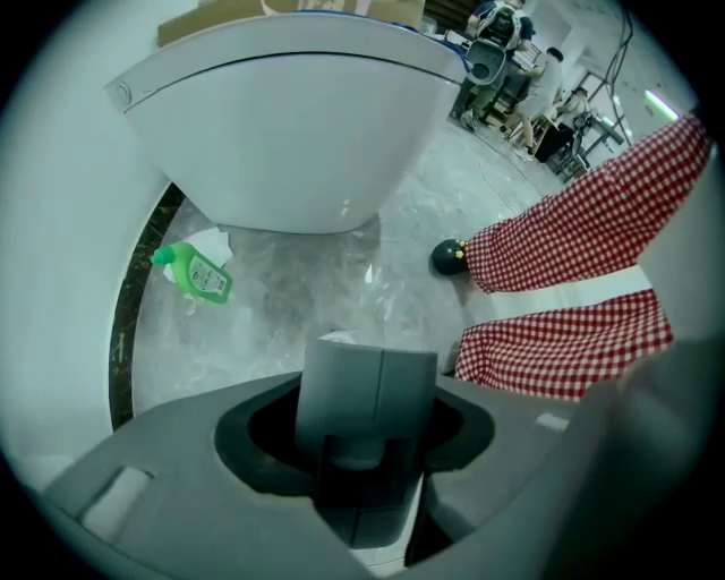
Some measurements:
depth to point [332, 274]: 46.5 cm
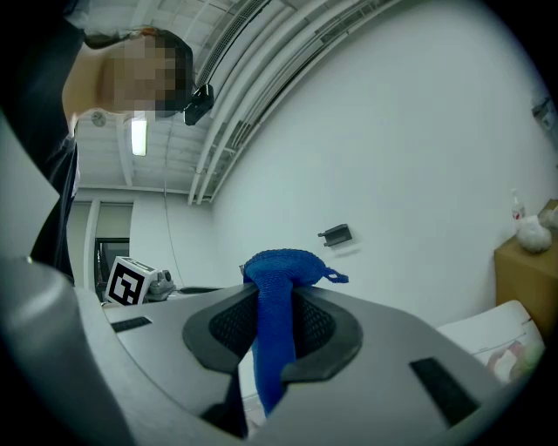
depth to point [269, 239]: 127.5 cm
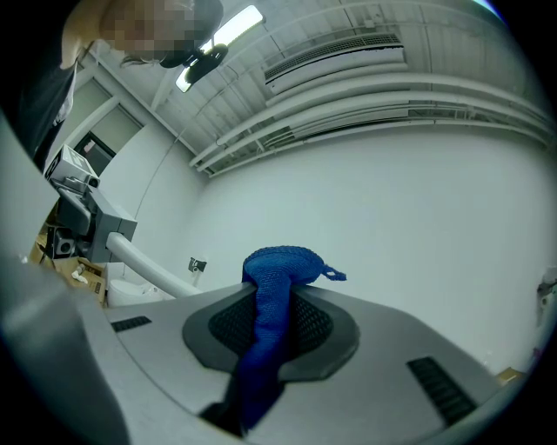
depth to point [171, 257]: 175.3 cm
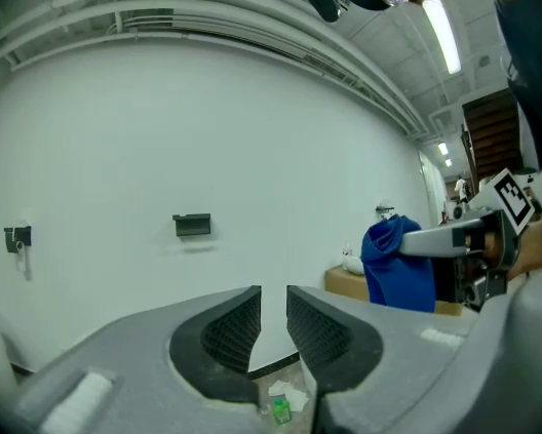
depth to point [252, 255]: 85.5 cm
